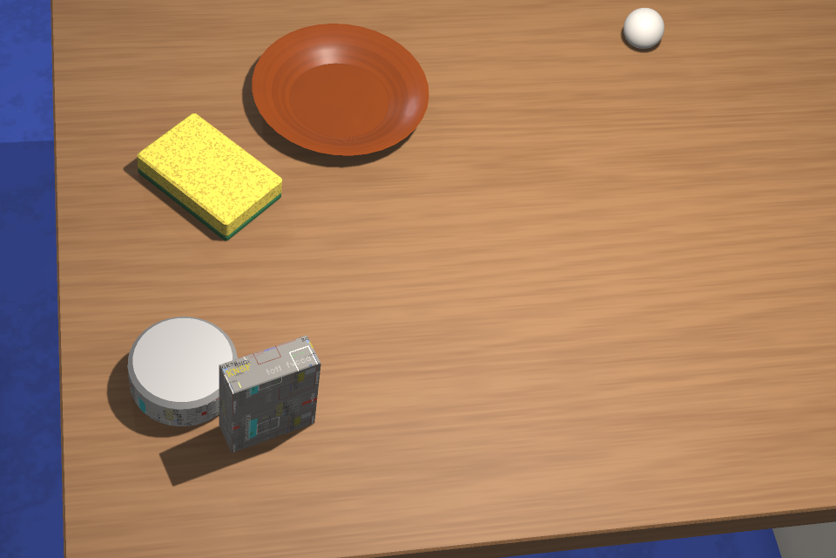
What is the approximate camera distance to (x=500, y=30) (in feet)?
4.613

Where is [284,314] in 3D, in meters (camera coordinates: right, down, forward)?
(-0.111, 0.029, 1.186)

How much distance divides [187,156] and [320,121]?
0.444ft

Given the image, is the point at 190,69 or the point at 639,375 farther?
the point at 190,69

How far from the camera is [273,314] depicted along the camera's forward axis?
118.5 centimetres

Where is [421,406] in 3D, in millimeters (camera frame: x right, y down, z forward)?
(3, 103, 1150)

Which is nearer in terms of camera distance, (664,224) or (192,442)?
(192,442)

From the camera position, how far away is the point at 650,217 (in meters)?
1.290

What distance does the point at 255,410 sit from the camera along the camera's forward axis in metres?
1.068

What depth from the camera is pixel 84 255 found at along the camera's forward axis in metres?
1.197

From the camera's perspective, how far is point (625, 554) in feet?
6.125

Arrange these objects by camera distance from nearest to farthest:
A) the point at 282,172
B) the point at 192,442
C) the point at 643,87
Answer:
the point at 192,442
the point at 282,172
the point at 643,87

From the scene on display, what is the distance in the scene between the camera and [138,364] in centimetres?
110.3

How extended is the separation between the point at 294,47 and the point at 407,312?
0.994 feet

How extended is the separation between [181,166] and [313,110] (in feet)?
0.487

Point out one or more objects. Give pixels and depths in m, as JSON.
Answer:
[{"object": "ball", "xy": [643, 28], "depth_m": 1.383}, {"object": "plate", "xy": [340, 89], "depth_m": 1.332}]

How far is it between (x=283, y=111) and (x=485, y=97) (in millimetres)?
195

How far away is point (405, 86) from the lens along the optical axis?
1.332 metres
